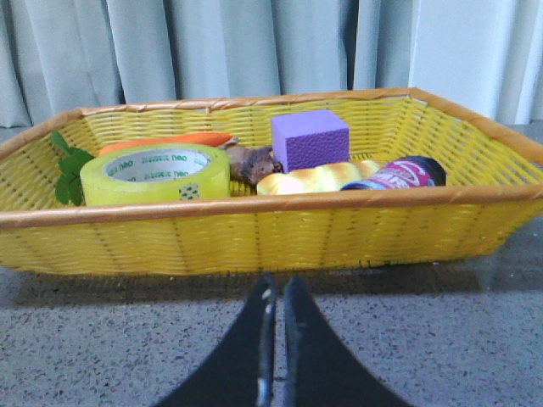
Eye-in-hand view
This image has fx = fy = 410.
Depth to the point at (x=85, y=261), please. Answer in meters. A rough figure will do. 0.26 meters.
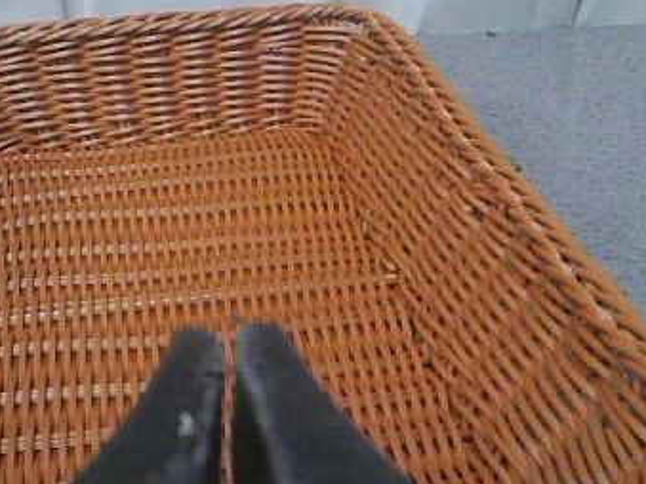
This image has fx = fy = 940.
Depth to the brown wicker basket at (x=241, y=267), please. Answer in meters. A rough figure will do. 0.38 meters.
